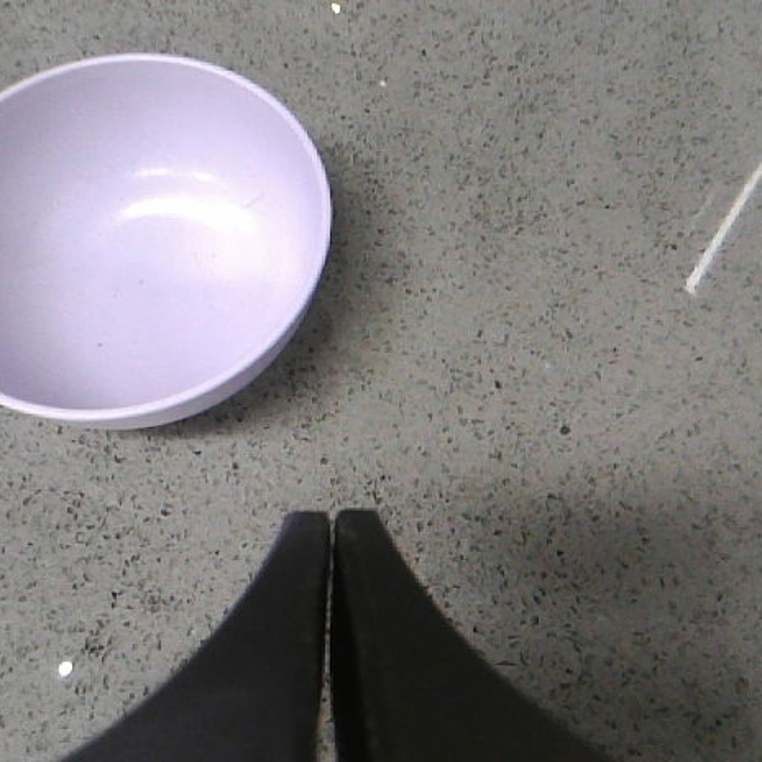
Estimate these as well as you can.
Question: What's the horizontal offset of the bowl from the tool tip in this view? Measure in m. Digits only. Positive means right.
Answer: -0.080

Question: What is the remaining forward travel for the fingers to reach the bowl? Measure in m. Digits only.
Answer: 0.202

